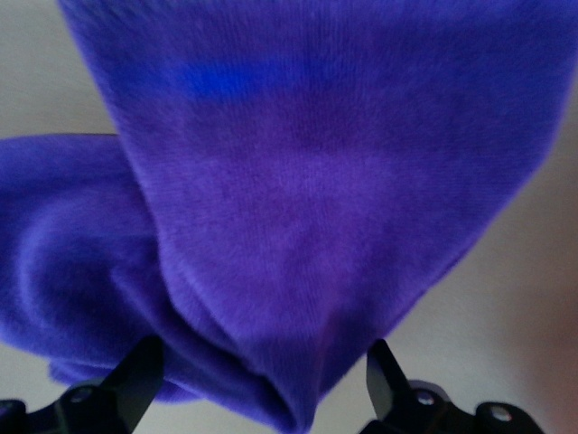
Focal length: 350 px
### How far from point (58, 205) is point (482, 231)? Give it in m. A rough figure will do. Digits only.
0.15

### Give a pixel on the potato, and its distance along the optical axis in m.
not in the image

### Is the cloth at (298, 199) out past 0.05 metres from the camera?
yes

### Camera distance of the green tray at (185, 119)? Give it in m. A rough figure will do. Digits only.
green tray not visible

